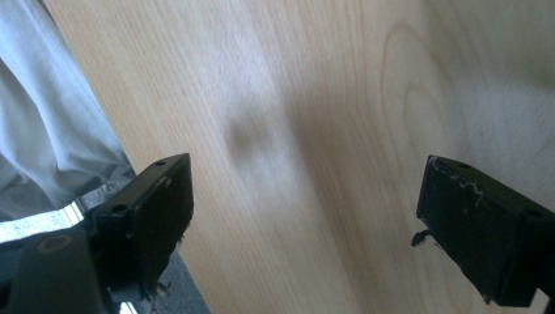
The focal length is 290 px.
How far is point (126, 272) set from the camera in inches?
2.54

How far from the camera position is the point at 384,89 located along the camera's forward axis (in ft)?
0.343

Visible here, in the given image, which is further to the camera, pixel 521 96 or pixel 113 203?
pixel 521 96

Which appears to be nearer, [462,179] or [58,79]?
[462,179]

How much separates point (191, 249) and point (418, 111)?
0.404 feet

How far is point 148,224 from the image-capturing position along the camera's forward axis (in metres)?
0.069

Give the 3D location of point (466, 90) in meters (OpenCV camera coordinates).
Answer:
(0.067, -0.023, 0.100)

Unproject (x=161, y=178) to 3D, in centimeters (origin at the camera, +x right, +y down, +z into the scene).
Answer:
(-3.1, 0.6, 7.7)

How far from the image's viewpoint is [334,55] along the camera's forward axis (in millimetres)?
104

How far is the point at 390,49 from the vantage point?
100 millimetres

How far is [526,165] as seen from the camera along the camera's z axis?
0.340 ft

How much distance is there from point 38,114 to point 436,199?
0.733 ft

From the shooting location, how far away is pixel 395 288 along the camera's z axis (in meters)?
0.131

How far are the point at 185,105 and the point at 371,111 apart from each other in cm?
7.7

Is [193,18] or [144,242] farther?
[193,18]

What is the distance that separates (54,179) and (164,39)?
16.3cm

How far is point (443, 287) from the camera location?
12.6 cm
